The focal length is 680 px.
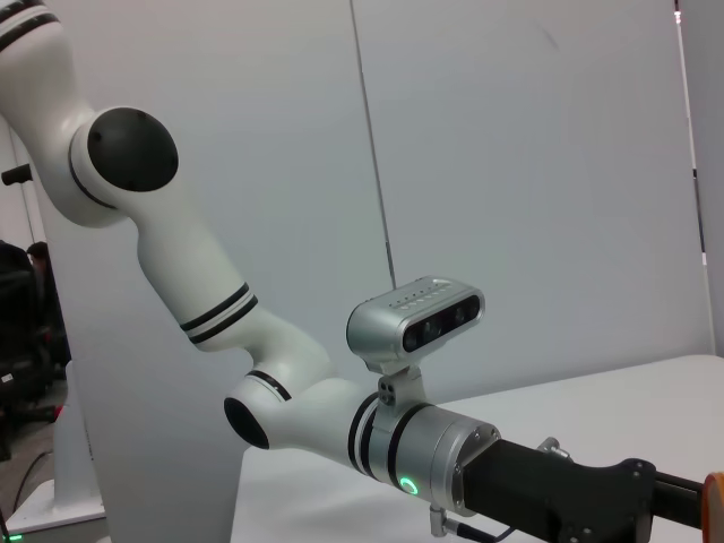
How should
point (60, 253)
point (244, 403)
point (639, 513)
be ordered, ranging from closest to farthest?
1. point (639, 513)
2. point (244, 403)
3. point (60, 253)

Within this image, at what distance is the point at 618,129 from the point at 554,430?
391 millimetres

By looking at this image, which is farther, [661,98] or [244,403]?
[661,98]

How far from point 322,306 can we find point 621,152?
42.9 cm

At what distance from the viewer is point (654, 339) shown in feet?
3.020

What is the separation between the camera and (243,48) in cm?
80.9

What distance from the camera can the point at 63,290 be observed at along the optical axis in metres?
0.816

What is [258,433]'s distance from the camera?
0.578m

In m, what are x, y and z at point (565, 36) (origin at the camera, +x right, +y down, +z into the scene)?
(0.241, -0.292, 0.854)

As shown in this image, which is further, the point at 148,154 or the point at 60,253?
the point at 60,253

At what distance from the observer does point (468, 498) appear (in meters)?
0.458

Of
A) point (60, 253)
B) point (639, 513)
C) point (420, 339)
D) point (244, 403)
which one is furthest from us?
point (60, 253)

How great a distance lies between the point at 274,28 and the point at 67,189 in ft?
1.237

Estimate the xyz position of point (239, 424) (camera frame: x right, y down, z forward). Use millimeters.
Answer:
(-111, 130, 587)

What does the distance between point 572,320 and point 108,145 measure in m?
0.628

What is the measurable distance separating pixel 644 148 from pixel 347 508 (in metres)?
0.581

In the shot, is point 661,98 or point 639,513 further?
point 661,98

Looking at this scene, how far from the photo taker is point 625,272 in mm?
905

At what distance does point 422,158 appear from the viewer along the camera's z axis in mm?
854

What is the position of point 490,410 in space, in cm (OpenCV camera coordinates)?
(14.9, 16.9, 84.8)

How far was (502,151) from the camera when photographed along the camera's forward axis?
865 mm

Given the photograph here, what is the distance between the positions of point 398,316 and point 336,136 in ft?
1.382

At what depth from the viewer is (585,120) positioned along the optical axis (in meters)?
0.872
